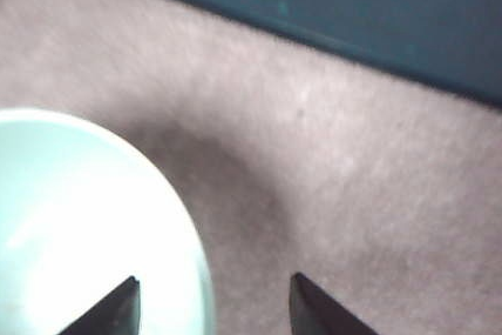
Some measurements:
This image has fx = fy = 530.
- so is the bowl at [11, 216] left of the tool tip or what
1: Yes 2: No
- 1
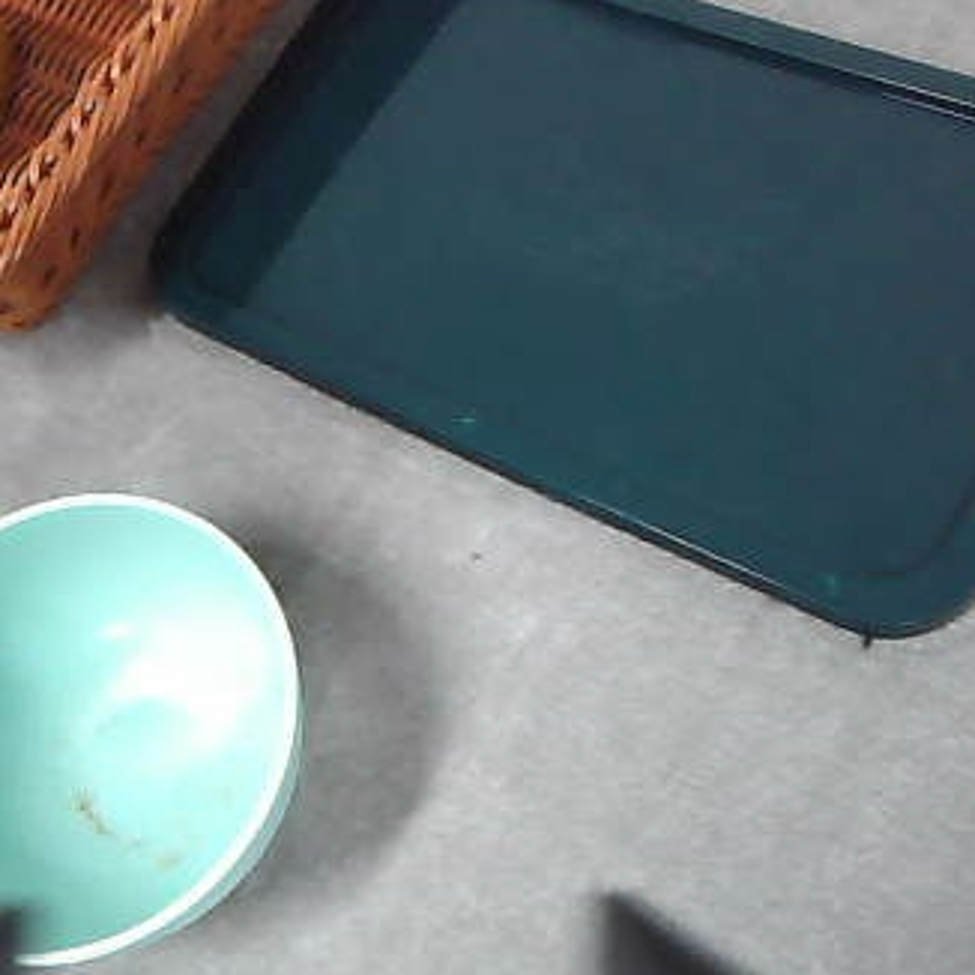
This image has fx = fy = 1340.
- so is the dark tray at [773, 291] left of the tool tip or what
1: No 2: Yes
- 1
